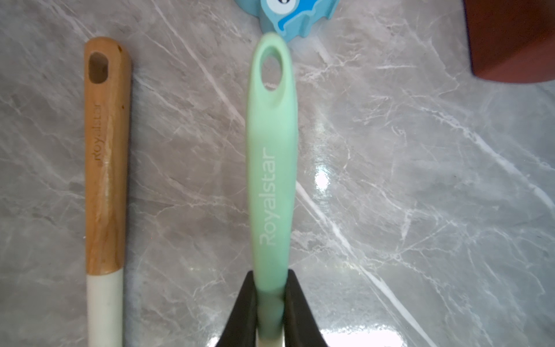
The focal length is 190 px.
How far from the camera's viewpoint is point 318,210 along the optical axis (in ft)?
0.43

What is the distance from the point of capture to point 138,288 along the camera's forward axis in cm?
12.3

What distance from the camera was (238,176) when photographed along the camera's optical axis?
0.419 ft

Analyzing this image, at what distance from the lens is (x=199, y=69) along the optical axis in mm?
128

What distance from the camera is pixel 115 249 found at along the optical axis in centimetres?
11.0

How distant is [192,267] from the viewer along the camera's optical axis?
0.12 m

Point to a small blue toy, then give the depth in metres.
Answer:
(288, 18), 0.114 metres

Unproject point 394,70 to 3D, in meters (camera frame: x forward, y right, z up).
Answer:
(0.136, 0.086, 0.065)

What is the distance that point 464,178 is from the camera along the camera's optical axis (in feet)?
0.45

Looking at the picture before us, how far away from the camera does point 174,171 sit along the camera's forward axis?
0.12m

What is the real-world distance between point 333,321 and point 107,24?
0.23m

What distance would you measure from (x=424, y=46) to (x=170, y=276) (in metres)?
0.23

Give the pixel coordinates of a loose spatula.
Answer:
(272, 151)

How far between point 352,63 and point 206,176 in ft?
0.40

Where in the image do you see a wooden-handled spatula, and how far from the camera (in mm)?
(106,165), 107 mm

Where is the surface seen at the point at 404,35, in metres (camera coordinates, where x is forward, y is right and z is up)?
(0.137, 0.094, 0.089)

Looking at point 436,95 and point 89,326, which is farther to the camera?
point 436,95

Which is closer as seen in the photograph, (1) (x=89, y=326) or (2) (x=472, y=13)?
(1) (x=89, y=326)

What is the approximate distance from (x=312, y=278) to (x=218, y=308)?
0.06 meters

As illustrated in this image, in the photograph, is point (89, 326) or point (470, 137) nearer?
point (89, 326)
